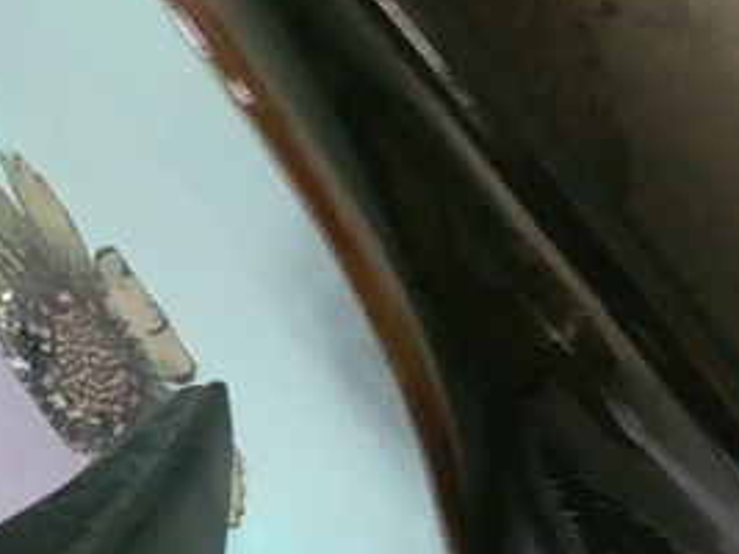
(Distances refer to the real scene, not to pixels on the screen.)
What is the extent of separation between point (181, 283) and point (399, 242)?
8.2cm

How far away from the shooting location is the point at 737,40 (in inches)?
3.92

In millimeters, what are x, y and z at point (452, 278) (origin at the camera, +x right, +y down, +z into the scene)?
(8, 0, 114)

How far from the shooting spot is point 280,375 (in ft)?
0.549

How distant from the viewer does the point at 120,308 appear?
215mm

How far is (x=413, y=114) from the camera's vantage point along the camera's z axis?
0.102 metres

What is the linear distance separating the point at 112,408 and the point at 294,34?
6.31 inches

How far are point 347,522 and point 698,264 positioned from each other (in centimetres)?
7.1

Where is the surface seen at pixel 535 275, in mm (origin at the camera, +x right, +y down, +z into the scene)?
(15, 0, 106)

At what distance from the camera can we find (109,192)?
190 mm

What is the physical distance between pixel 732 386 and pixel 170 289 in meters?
0.112

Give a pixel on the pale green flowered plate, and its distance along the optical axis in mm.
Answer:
(59, 67), 175 mm

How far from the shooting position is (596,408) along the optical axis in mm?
113

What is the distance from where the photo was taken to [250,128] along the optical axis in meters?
0.100

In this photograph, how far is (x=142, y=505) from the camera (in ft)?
0.340
